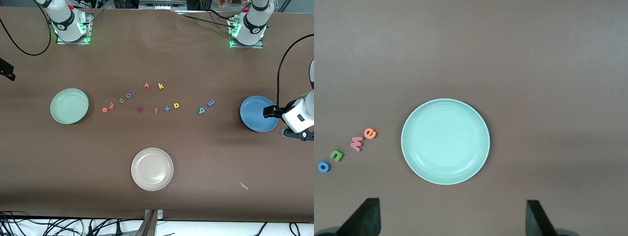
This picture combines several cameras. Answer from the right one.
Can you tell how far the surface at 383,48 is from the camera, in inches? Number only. 22
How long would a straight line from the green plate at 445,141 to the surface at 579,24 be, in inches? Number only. 16
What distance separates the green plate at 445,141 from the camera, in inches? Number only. 23
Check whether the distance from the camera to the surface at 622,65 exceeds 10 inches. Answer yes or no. yes
